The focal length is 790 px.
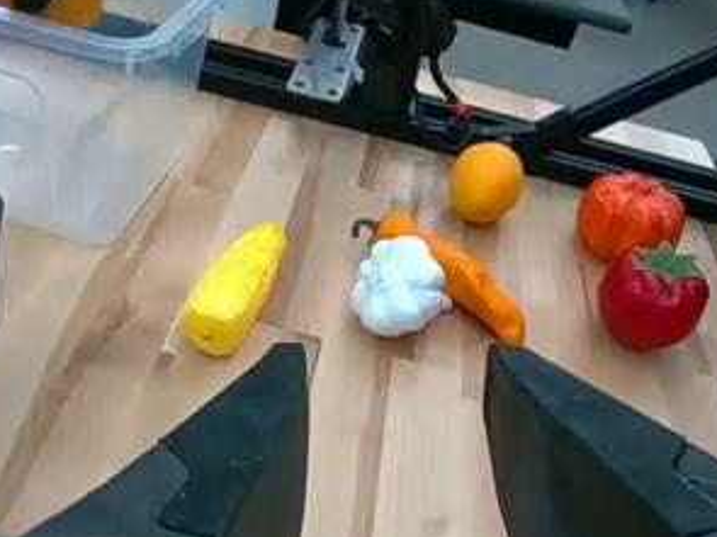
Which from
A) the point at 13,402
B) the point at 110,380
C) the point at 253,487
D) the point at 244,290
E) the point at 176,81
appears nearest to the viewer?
the point at 253,487

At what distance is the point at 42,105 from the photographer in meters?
0.43

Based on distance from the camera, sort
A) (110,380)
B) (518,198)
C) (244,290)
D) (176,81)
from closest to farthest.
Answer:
(110,380), (244,290), (176,81), (518,198)

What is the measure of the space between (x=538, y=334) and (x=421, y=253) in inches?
4.43

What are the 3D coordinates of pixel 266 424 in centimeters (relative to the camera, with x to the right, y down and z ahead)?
(-0.9, 1.6, 8.0)

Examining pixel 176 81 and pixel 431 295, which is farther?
pixel 176 81

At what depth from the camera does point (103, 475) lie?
1.213 ft

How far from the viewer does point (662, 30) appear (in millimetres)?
3994

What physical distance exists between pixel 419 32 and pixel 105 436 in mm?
421

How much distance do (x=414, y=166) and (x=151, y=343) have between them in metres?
0.31

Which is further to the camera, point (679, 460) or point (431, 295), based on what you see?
point (431, 295)

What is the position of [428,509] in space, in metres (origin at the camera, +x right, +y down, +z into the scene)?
(0.035, 0.120, 0.401)

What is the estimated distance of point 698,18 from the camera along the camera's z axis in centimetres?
436.3

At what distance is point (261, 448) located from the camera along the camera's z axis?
0.07 m

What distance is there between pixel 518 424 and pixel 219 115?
24.07 inches

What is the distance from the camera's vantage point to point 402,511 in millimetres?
396

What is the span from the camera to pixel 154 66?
447mm

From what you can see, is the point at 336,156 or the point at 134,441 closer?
the point at 134,441

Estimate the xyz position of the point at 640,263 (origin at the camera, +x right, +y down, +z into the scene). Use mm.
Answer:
(185, -4, 525)

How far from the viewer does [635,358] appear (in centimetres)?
53.9

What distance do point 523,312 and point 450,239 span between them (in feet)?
0.28

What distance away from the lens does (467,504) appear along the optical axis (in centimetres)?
40.9

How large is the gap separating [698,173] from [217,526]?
2.540 ft
